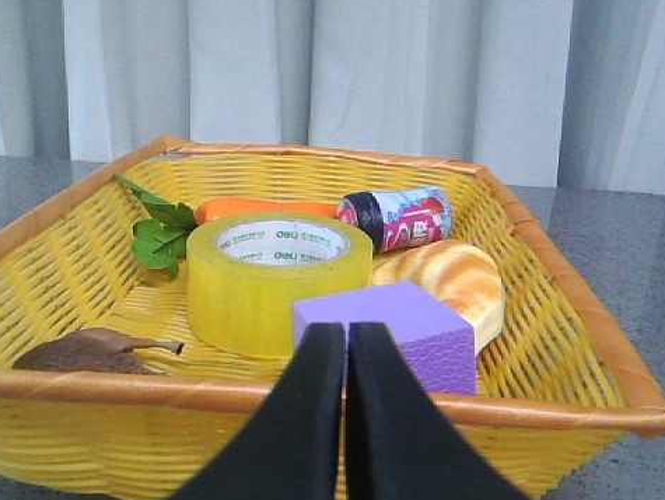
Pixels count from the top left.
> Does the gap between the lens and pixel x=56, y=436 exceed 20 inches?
No.
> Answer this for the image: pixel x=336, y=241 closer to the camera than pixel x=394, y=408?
No.
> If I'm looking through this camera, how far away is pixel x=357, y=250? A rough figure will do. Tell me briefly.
I'd estimate 16 inches.
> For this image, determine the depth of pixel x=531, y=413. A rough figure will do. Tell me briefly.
9 inches or so.
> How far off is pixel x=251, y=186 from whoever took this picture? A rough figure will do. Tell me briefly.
Looks like 23 inches.
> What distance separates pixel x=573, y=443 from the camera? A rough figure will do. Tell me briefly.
I'd say 9 inches.
